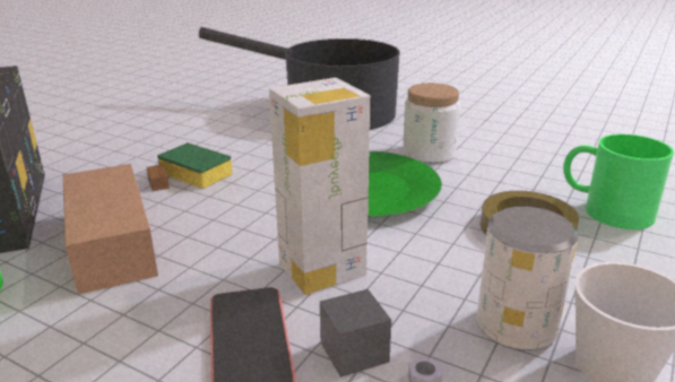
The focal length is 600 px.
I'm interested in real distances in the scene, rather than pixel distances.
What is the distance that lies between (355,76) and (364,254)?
1.380ft

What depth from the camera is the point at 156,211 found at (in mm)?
762

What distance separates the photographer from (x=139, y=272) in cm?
62.3

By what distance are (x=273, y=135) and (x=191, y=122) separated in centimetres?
51.4

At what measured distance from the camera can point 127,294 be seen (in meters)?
0.607

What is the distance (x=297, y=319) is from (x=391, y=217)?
223mm

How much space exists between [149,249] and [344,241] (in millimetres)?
202

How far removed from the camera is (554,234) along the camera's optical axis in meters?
0.495

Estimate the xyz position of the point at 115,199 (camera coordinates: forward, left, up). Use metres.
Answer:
(0.664, 0.247, -0.009)

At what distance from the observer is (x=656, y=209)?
2.336ft

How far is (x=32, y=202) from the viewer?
0.740 m

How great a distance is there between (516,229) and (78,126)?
822 millimetres

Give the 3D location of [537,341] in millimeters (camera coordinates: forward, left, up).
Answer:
(521, -175, -132)

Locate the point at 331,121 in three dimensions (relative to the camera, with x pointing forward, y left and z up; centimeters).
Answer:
(53.5, 0.5, 6.3)

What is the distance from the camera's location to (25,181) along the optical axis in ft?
2.365

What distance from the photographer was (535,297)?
49.8 centimetres

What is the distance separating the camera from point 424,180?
2.665 feet
